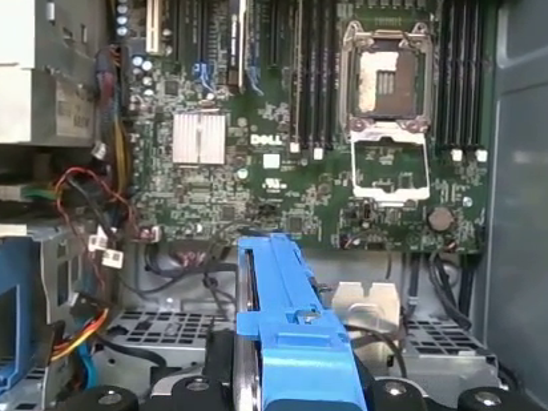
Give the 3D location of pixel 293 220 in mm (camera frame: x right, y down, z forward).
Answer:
(16, 12, 459)

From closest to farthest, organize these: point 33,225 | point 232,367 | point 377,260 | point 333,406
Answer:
point 333,406 < point 232,367 < point 33,225 < point 377,260

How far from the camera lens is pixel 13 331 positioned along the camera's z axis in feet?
1.359

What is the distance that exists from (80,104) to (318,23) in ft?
0.678

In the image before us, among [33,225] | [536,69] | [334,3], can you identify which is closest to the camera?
[33,225]

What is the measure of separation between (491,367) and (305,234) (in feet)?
0.568

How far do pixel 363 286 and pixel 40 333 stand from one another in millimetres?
241

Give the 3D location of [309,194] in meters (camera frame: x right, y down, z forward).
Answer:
(0.030, -0.009, 0.457)

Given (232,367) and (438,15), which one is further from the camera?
(438,15)

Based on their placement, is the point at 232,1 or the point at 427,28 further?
the point at 427,28

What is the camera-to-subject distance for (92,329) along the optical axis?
299mm

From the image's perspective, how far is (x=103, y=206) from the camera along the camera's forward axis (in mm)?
399

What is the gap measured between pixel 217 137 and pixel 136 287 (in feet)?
0.513

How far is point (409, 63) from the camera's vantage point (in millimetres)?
451

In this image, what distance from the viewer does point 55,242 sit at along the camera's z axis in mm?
334

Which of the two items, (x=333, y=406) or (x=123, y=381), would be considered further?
(x=123, y=381)

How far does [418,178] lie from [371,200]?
0.145 ft

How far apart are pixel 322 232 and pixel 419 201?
0.088 meters

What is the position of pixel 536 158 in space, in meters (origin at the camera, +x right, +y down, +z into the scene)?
(0.190, -0.034, 0.395)

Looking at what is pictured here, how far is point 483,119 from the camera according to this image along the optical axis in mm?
461

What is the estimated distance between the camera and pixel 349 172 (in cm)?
45.7

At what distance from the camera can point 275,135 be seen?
451mm

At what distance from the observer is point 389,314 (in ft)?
1.262
